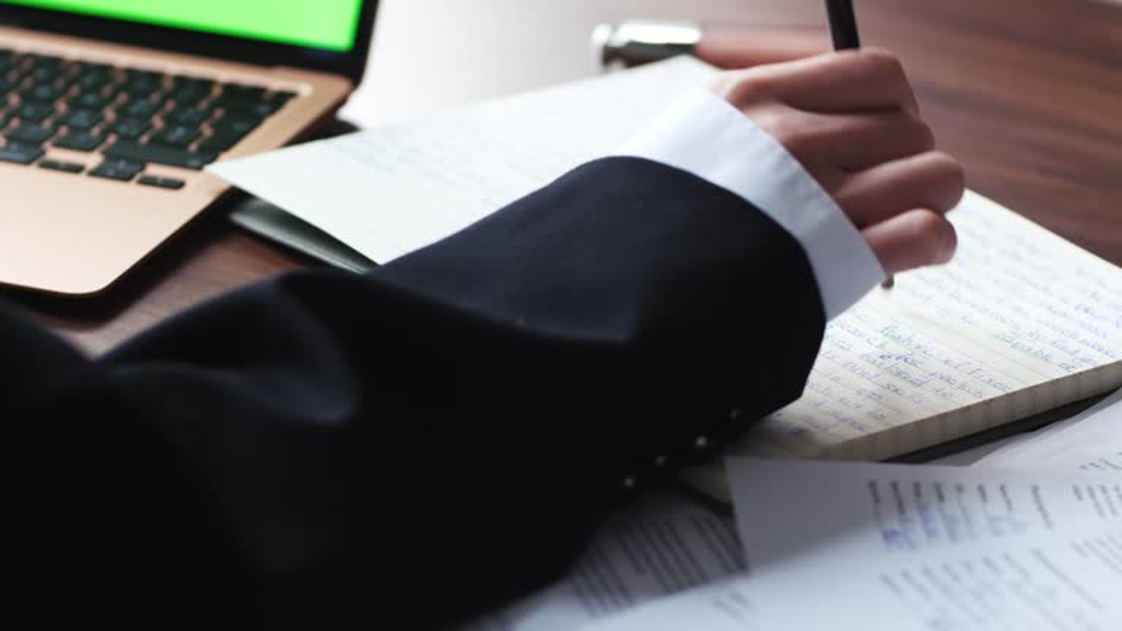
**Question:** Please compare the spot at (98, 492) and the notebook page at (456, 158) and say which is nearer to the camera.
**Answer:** spot at (98, 492)

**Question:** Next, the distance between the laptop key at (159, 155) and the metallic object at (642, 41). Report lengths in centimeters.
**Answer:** 28.8

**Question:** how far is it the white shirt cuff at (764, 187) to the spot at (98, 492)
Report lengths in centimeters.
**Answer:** 23.0

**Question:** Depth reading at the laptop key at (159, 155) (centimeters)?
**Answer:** 77.4

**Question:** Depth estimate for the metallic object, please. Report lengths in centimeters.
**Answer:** 97.2

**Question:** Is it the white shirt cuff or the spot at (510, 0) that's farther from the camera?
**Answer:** spot at (510, 0)

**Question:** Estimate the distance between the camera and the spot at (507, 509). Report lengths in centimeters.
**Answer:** 56.9

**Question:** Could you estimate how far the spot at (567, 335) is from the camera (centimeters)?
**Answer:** 58.5

